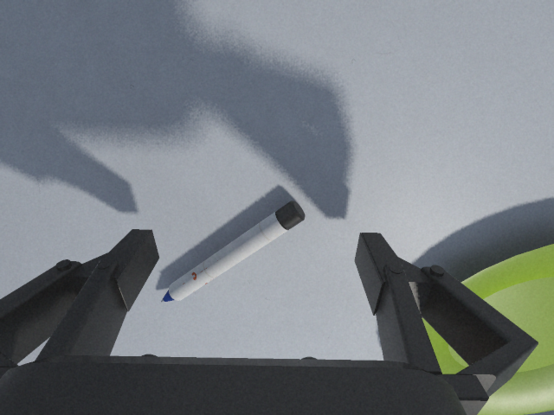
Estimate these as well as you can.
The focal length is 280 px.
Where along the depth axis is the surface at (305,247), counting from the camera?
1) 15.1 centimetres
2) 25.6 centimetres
1)
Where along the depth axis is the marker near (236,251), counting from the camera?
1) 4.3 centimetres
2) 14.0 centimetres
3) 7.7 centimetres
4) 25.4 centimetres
2)
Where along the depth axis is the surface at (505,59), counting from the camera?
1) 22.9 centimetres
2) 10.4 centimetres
2)
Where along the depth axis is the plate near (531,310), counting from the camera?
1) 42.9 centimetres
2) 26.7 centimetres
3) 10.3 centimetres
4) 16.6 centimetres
4)
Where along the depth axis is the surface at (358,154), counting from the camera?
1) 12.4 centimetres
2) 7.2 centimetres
1)
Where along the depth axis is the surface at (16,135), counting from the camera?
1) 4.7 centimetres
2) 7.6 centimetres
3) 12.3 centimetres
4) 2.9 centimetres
3)
